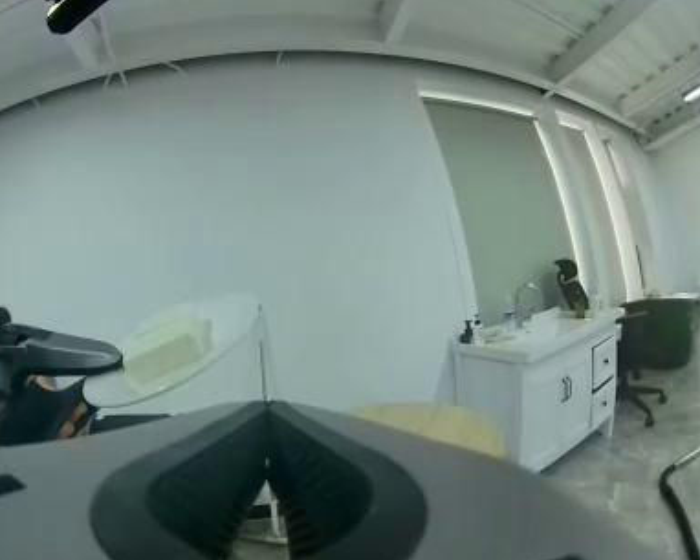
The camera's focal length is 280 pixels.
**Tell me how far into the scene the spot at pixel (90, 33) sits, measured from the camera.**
From the viewpoint of this photo, the spot at pixel (90, 33) is 78.3 centimetres away.

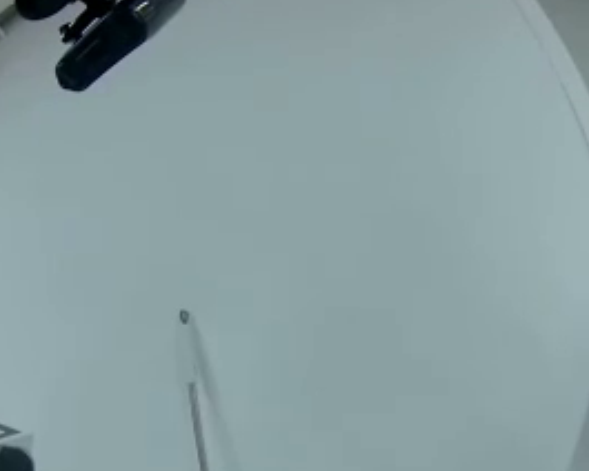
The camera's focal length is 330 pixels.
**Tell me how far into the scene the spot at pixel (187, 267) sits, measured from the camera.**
From the viewpoint of this photo, the spot at pixel (187, 267) is 81.8 centimetres away.

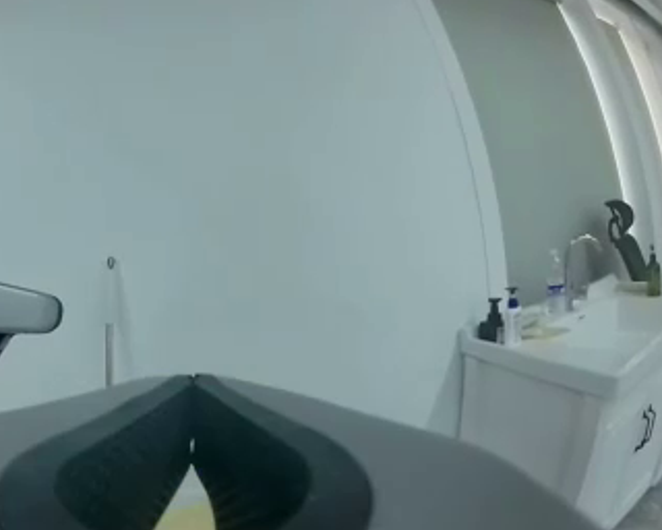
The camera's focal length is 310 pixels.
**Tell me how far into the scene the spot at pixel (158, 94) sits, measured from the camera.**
From the viewpoint of this photo, the spot at pixel (158, 94) is 70.2 centimetres away.

